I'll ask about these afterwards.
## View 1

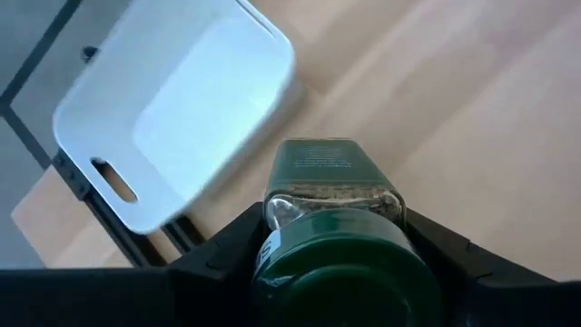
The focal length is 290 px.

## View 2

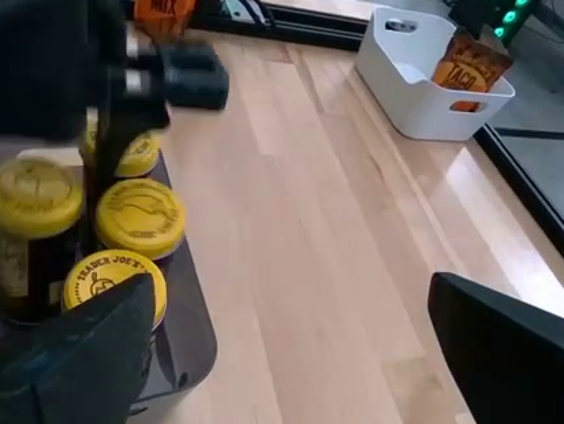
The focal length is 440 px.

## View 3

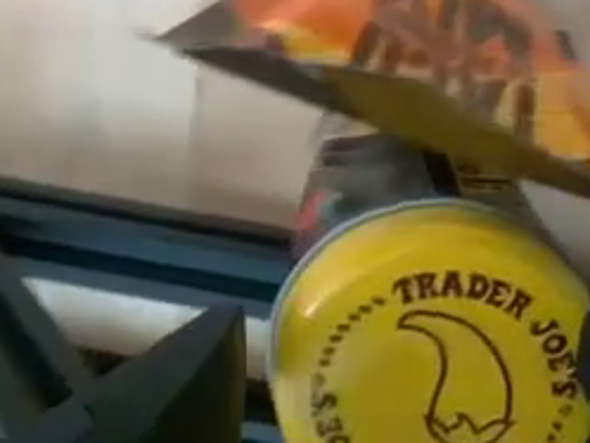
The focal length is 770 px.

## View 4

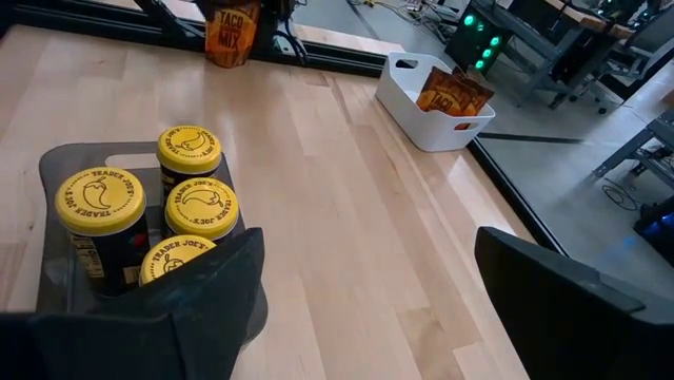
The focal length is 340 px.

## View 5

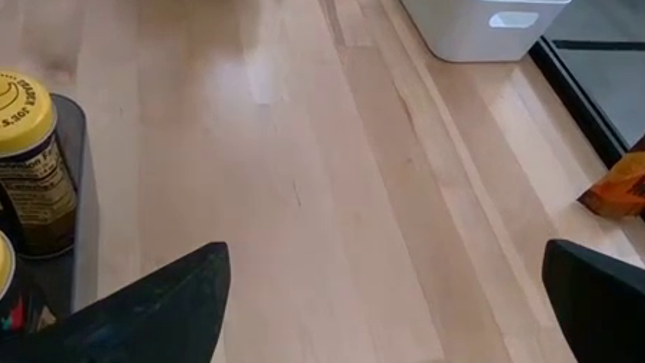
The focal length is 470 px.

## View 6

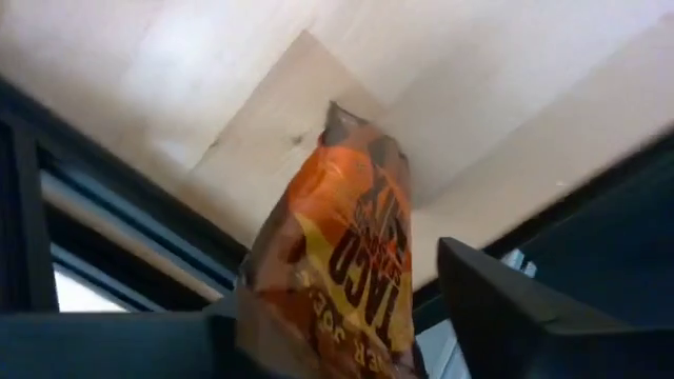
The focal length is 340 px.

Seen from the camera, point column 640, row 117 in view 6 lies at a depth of 0.155 m.
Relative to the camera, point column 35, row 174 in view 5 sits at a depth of 0.235 m.
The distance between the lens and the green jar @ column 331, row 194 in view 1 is 0.086 m.
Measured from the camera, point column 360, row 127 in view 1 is 0.277 m away.
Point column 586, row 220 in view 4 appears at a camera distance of 2.449 m.
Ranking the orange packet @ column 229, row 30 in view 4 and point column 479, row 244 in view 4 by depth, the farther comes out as the orange packet @ column 229, row 30 in view 4.
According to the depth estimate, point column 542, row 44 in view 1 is 0.241 m from the camera.
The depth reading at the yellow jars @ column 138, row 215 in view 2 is 0.240 m.
